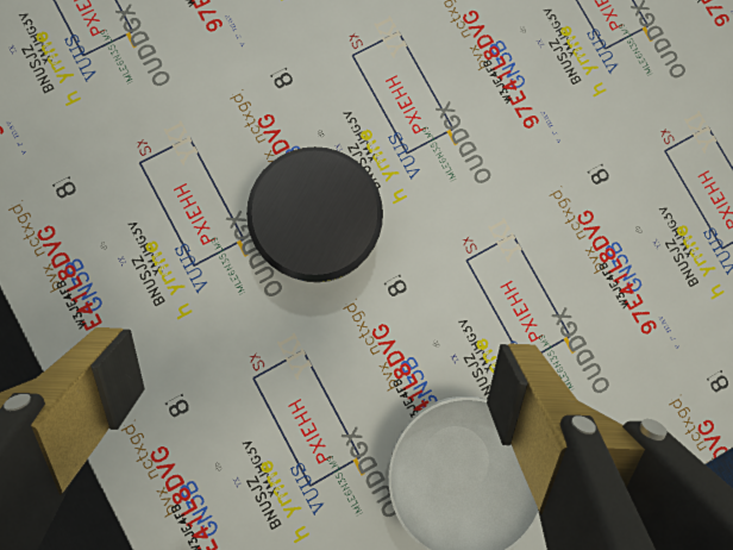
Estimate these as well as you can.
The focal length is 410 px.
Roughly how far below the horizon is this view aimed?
Approximately 85 deg.
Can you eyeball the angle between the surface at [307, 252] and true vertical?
Approximately 90 deg.
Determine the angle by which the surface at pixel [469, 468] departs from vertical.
Approximately 90 deg.
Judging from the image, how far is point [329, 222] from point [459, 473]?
Approximately 19.0 centimeters.
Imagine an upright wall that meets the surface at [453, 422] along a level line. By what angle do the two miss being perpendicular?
Approximately 25 deg.
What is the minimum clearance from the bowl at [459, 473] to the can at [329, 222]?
Approximately 9.6 centimeters.
